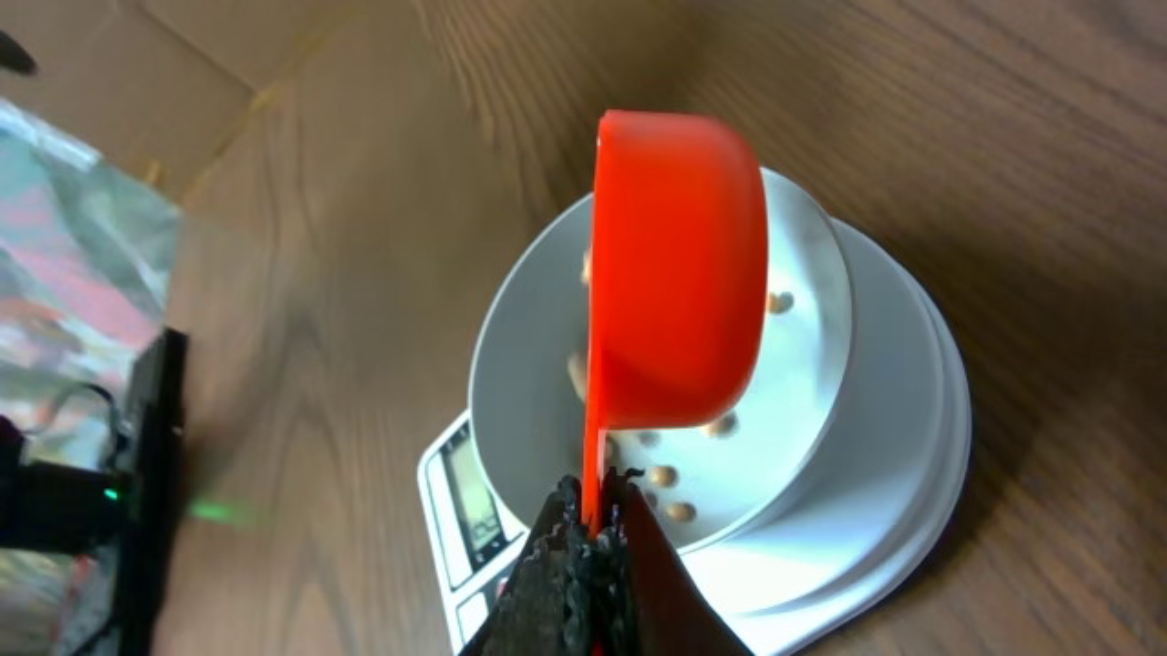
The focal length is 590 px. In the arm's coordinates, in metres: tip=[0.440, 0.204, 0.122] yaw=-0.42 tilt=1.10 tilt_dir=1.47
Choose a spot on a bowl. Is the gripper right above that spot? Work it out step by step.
Bowl: at (735, 474)
Where the gripper would land: (759, 613)
Gap right in the image ≈ 0.004 m
Gap up in the image ≈ 0.033 m
Image right, in the arm's axes = (cos(yaw), sin(yaw)) = (cos(-0.42), sin(-0.42)) = (0.913, -0.408)
Image up, in the arm's axes = (-sin(yaw), cos(yaw)) = (0.408, 0.913)
Move = gap right × image right + gap up × image up = 0.004 × (0.913, -0.408) + 0.033 × (0.408, 0.913) = (0.017, 0.028) m
Goal = tip + move = (0.440, 0.204) + (0.017, 0.028) = (0.457, 0.232) m
Length of the move = √(0.017² + 0.028²) = 0.033 m
Lined up (within 0.02 m)? 0.033 ≥ 0.02, so no
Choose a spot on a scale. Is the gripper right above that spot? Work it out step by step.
Scale: at (792, 576)
Where the gripper would land: (759, 613)
Gap right in the image ≈ 0.012 m
Gap up in the image ≈ 0.008 m
Image right, in the arm's axes = (cos(yaw), sin(yaw)) = (cos(-0.42), sin(-0.42)) = (0.913, -0.408)
Image up, in the arm's axes = (-sin(yaw), cos(yaw)) = (0.408, 0.913)
Move = gap right × image right + gap up × image up = 0.012 × (0.913, -0.408) + 0.008 × (0.408, 0.913) = (0.014, 0.002) m
Goal = tip + move = (0.440, 0.204) + (0.014, 0.002) = (0.454, 0.206) m
Length of the move = √(0.014² + 0.002²) = 0.014 m
Lined up (within 0.02 m)? 0.014 < 0.02, so yes
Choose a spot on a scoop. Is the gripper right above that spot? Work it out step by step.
Scoop: at (679, 225)
Where the gripper would land: (759, 613)
Gap right in the image ≈ 0.027 m (measured in the arm's xy plane; from this camera angle, the point appears left of the landing spot)
Gap up in the image ≈ 0.044 m
Image right, in the arm's axes = (cos(yaw), sin(yaw)) = (cos(-0.42), sin(-0.42)) = (0.913, -0.408)
Image up, in the arm's axes = (-sin(yaw), cos(yaw)) = (0.408, 0.913)
Move = gap right × image right + gap up × image up = 0.027 × (0.913, -0.408) + 0.044 × (0.408, 0.913) = (0.043, 0.029) m
Goal = tip + move = (0.440, 0.204) + (0.043, 0.029) = (0.483, 0.233) m
Length of the move = √(0.043² + 0.029²) = 0.052 m
Lined up (within 0.02 m)? 0.052 ≥ 0.02, so no
